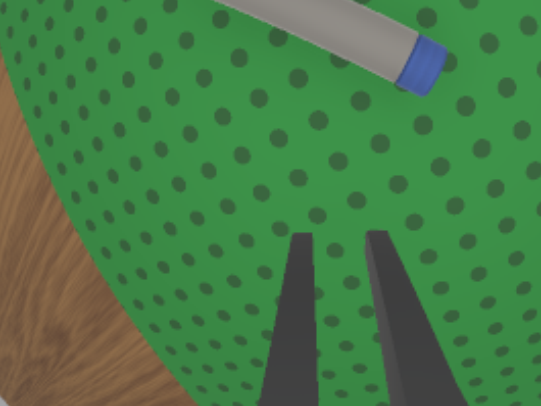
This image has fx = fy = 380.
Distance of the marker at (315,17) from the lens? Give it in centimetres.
The marker at (315,17) has a depth from the camera of 10.5 centimetres.
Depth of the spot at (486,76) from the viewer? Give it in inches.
The depth of the spot at (486,76) is 4.4 inches.
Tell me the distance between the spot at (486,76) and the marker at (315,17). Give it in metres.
In the real scene, the spot at (486,76) and the marker at (315,17) are separated by 0.064 metres, point to point.
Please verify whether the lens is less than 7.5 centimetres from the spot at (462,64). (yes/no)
No
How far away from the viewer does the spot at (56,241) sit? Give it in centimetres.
Relative to the camera, the spot at (56,241) sits at a depth of 21.3 centimetres.
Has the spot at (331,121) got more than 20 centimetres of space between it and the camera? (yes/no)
No
